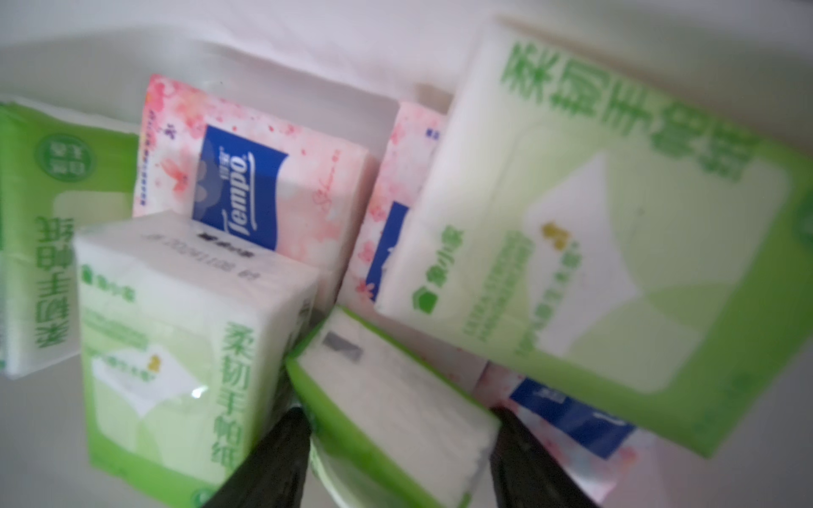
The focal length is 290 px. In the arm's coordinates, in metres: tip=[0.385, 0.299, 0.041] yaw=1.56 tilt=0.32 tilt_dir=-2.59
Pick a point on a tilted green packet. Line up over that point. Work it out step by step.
Tilted green packet: at (386, 392)
Going straight down, the gripper lands at: (398, 418)
Error right in the picture ≈ 0.000 m
Error up in the picture ≈ 0.021 m
Picture right, in the arm's axes = (cos(yaw), sin(yaw)) = (cos(1.56), sin(1.56)) = (0.011, 1.000)
Picture up, in the arm's axes = (-sin(yaw), cos(yaw)) = (-1.000, 0.011)
Move = error right · picture right + error up · picture up = 0.000 · (0.011, 1.000) + 0.021 · (-1.000, 0.011) = (-0.021, 0.000) m
New position = tip + move = (0.385, 0.299) + (-0.021, 0.000) = (0.364, 0.299) m
Length of the move = √((-0.021)² + 0.000²) = 0.021 m
Already lined up (within 0.02 m)? 0.021 ≥ 0.02, so no
